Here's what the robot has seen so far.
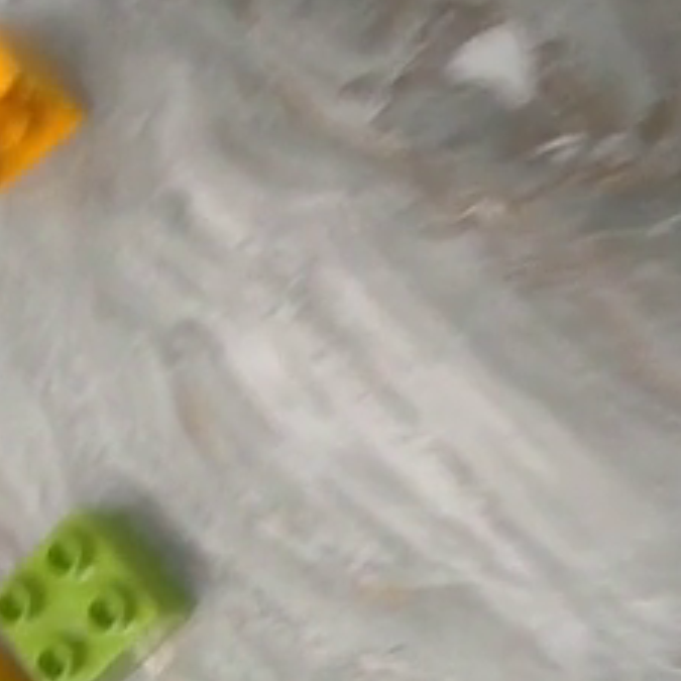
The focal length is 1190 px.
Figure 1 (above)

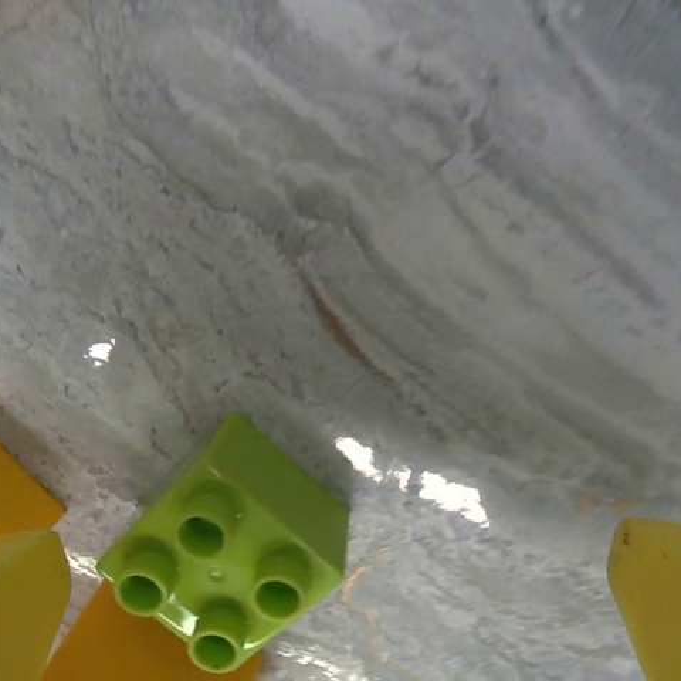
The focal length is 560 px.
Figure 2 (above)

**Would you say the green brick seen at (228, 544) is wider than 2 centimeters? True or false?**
True

